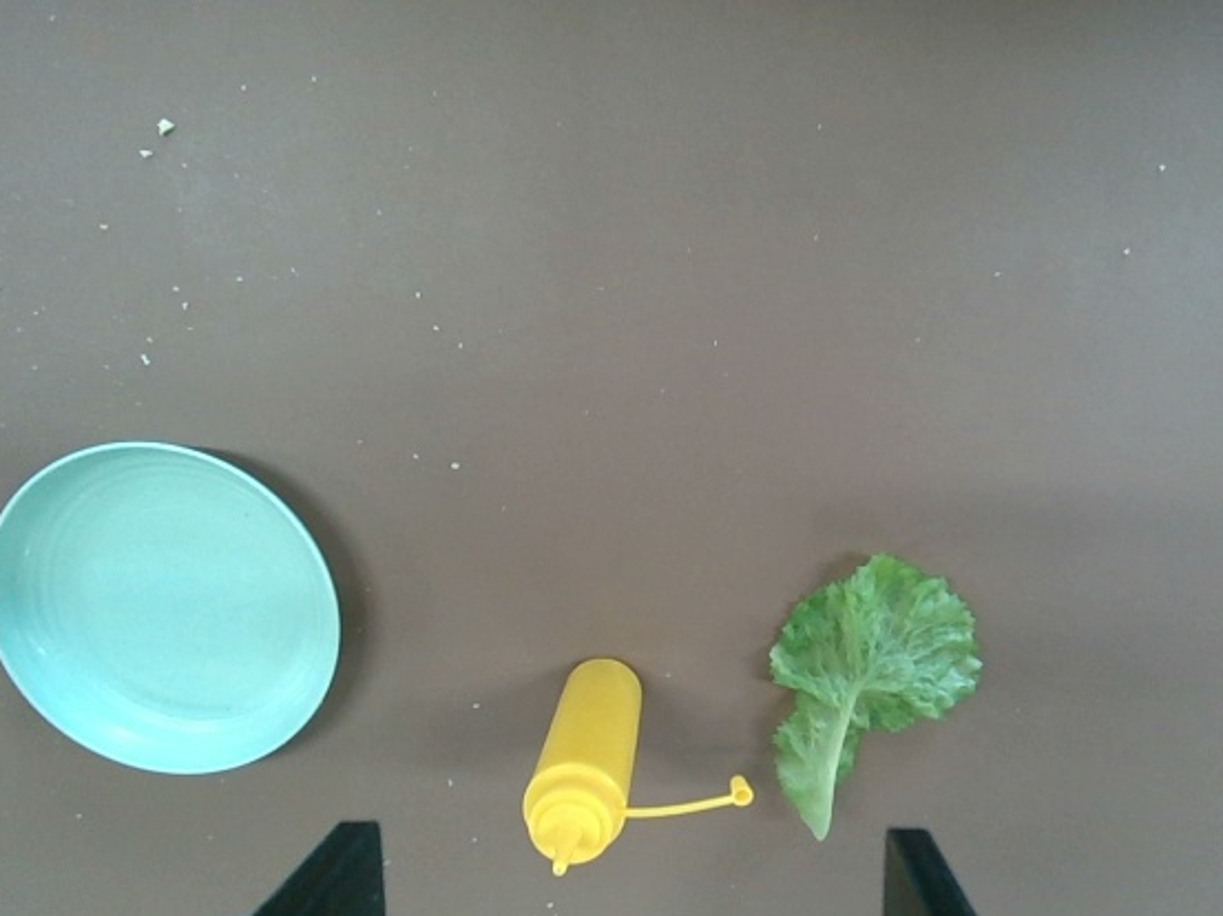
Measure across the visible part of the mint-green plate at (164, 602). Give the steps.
Actual size ≈ 19.7 cm
Edge pixels: (162, 445), (162, 771)
Size in the image = 771 − 445 = 326 px
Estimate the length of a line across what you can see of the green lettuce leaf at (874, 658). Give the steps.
Actual size ≈ 14.4 cm
Edge pixels: (776, 755), (948, 586)
Size in the image = √((948 − 776)² + (755 − 586)²) = 241 px
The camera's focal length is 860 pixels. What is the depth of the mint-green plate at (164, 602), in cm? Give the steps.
Distance from the camera = focal length × actual size / size in the image = 860 × 19.7 / 326 = 52.0 cm
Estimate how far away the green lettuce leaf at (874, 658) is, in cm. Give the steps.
Distance from the camera = focal length × actual size / size in the image = 860 × 14.4 / 241 = 51.4 cm
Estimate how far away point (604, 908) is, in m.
0.564
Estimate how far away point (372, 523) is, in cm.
49.9
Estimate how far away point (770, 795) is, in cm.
54.7
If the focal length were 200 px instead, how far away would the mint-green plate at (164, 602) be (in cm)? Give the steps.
Distance from the camera = focal length × actual size / size in the image = 200 × 19.7 / 326 = 12.1 cm
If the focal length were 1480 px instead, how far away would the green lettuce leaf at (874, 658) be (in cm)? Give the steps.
Distance from the camera = focal length × actual size / size in the image = 1480 × 14.4 / 241 = 88.4 cm
